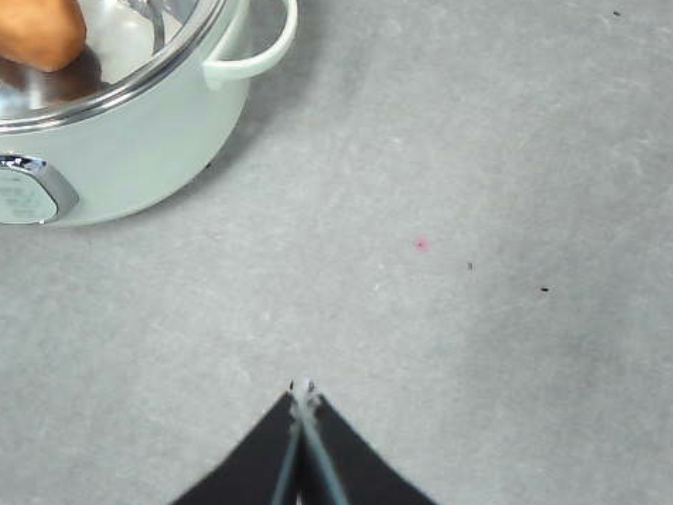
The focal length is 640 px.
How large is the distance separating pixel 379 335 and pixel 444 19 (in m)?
0.261

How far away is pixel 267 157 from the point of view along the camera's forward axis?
45.8cm

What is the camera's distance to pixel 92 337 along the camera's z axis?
401mm

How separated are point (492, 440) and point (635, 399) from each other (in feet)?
0.337

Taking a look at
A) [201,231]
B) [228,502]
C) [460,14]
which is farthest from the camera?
[460,14]

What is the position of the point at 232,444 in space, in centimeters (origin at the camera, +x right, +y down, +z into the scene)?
(-6.5, 12.0, 39.0)

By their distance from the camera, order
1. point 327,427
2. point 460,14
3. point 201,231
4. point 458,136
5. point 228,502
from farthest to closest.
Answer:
point 460,14 → point 458,136 → point 201,231 → point 327,427 → point 228,502

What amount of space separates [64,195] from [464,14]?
340 mm

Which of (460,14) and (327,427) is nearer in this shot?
(327,427)

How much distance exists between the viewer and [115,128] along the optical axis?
12.67 inches

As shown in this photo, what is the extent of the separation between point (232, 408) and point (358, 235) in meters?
0.146

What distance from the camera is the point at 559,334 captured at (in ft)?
1.440

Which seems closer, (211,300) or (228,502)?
(228,502)

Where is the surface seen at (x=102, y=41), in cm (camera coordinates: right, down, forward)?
(-15.9, -14.3, 43.5)

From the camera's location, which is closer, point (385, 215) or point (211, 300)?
point (211, 300)

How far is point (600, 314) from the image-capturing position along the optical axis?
44.7cm

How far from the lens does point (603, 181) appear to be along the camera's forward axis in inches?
18.98

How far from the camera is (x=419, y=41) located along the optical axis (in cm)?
50.5

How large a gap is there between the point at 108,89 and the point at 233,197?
0.146 m

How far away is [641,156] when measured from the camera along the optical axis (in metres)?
0.493

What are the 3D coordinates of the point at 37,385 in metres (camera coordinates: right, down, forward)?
(-0.186, 0.083, 0.387)

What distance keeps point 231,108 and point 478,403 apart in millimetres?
247

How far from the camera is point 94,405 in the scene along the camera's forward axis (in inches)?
15.26
